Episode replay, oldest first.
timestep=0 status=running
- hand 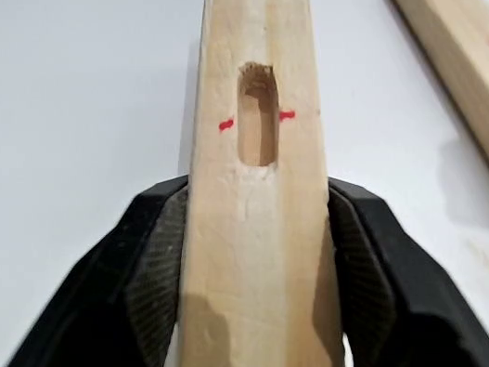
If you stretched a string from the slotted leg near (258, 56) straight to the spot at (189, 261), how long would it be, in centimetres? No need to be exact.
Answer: Approx. 7 cm
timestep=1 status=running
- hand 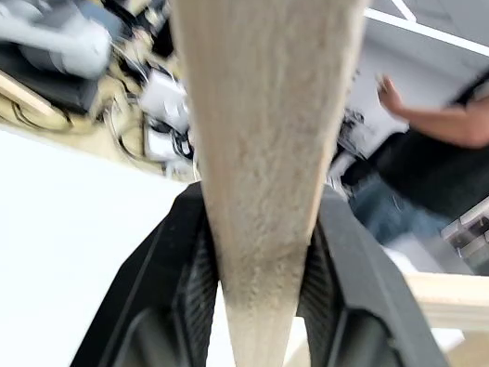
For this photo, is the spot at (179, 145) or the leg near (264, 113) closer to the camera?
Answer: The leg near (264, 113)
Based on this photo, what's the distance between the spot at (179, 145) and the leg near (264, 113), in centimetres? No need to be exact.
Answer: Approx. 52 cm
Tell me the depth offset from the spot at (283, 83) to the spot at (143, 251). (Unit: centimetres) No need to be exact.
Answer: Approx. 2 cm
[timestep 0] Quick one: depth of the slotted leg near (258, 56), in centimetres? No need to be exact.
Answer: Approx. 9 cm
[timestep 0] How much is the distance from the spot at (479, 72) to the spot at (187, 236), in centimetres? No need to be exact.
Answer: Approx. 16 cm
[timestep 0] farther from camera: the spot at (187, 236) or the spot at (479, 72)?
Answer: The spot at (479, 72)
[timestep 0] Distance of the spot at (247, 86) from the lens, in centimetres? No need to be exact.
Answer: Approx. 10 cm
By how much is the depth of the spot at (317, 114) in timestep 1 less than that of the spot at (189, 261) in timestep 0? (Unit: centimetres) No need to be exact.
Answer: 3 cm
